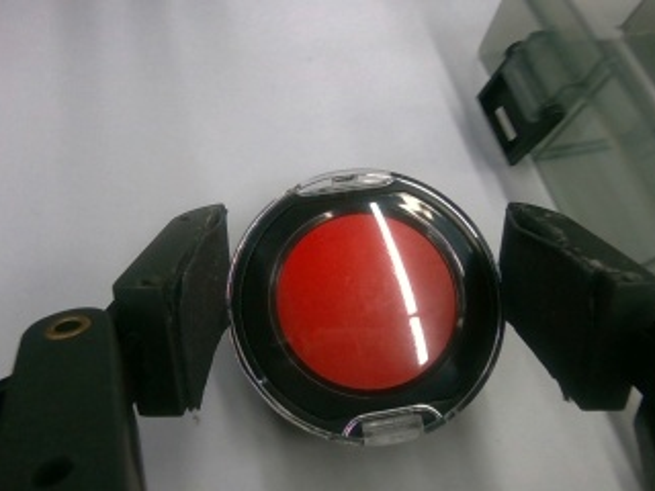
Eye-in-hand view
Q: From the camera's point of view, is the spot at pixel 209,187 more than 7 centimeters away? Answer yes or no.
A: yes
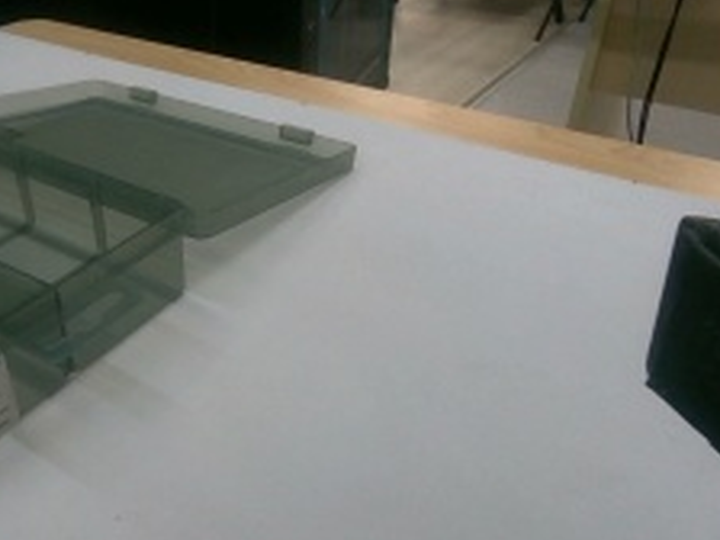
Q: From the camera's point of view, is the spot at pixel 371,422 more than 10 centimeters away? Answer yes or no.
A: yes
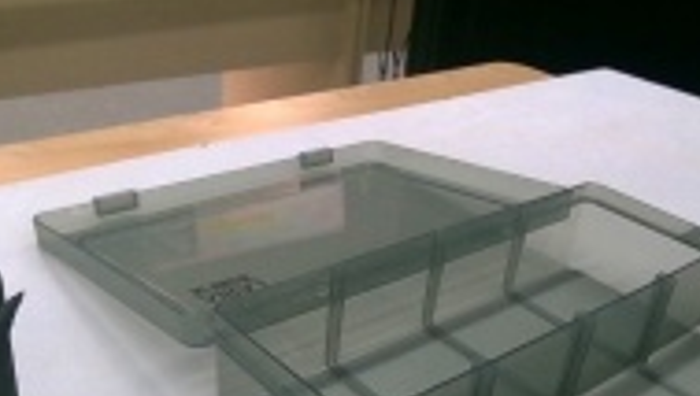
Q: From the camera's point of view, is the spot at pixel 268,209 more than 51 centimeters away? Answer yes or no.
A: no
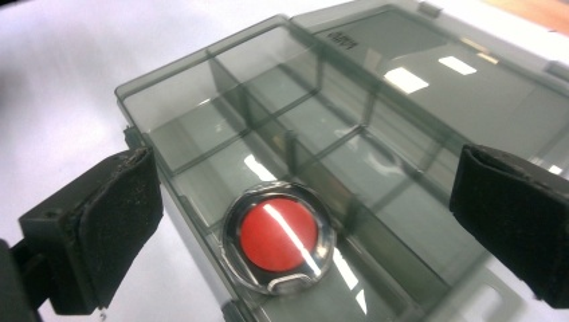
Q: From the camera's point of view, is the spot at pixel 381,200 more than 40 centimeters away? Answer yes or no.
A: no
